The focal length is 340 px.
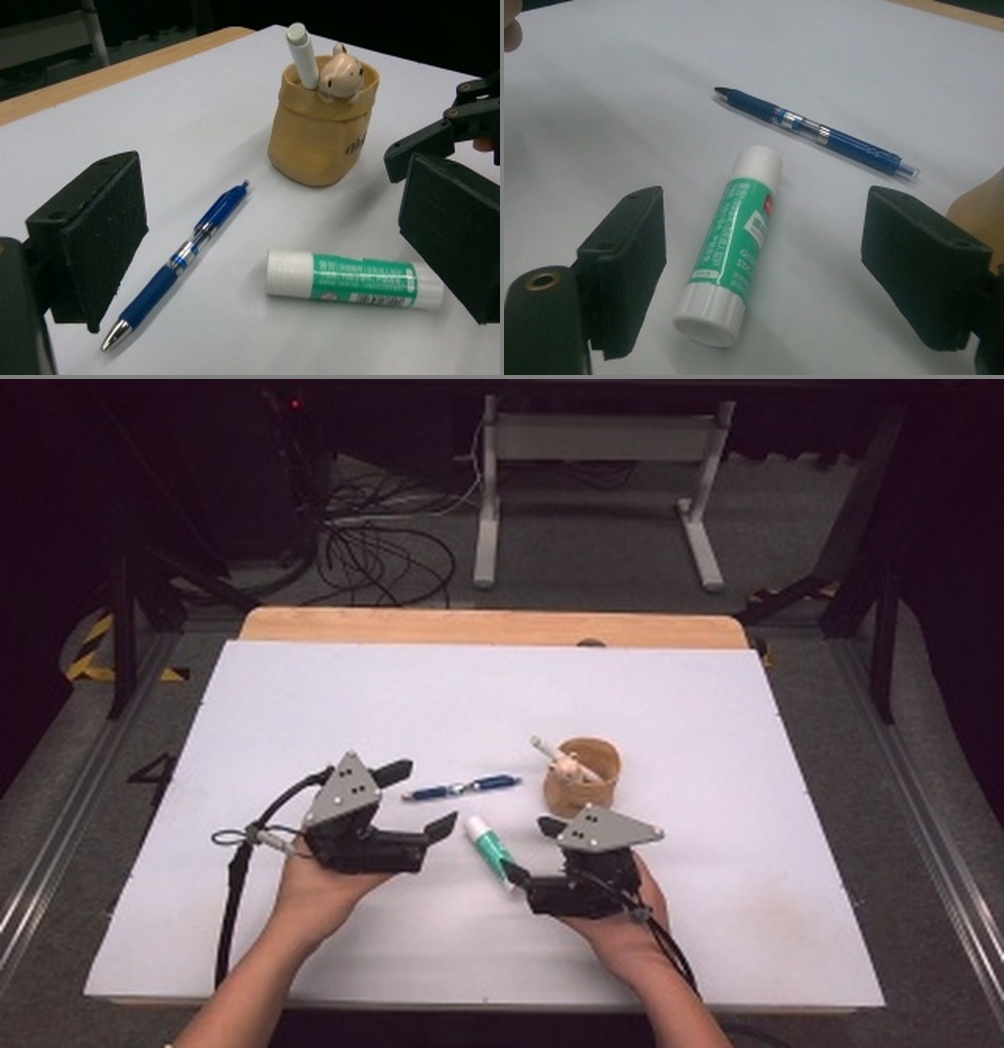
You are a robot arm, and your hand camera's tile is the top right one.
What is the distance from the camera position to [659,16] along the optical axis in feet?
1.210

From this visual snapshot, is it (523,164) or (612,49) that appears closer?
(523,164)

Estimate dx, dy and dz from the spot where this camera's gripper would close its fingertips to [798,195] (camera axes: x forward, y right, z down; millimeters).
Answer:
(79, 24, -2)

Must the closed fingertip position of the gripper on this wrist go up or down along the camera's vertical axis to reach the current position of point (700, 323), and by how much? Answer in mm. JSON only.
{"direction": "down", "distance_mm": 43}

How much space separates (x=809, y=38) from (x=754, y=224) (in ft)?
0.818

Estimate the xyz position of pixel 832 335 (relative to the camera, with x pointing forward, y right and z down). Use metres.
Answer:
(0.140, 0.032, 0.060)

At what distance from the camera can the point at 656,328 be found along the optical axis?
0.138 metres

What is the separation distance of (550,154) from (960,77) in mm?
314

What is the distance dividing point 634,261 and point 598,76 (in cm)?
25.9

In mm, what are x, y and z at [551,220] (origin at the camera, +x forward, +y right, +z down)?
(173, -108, 18)

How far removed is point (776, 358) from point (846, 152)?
0.127 meters

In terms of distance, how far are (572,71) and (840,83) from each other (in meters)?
0.228

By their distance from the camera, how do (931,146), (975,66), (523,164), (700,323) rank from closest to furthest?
(700,323) < (523,164) < (931,146) < (975,66)

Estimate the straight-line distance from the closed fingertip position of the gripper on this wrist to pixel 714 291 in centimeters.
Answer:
3.8

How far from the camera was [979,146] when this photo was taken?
0.225m

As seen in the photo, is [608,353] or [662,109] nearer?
[608,353]

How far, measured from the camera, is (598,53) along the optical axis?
30.5 cm

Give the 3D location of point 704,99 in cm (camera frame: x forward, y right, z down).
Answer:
(25.8, -3.8, -6.7)

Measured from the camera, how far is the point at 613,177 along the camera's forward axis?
0.197m

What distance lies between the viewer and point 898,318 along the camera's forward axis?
146mm

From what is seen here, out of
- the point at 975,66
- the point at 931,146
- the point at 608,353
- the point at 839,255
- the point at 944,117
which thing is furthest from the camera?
the point at 975,66

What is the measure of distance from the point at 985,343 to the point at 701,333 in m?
0.090

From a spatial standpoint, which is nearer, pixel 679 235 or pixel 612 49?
pixel 679 235

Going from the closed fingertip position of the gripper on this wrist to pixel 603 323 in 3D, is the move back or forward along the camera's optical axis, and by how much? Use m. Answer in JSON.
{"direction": "back", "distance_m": 0.046}

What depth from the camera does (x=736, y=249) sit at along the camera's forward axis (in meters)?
0.138

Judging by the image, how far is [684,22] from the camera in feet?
1.176

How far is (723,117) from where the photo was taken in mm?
241
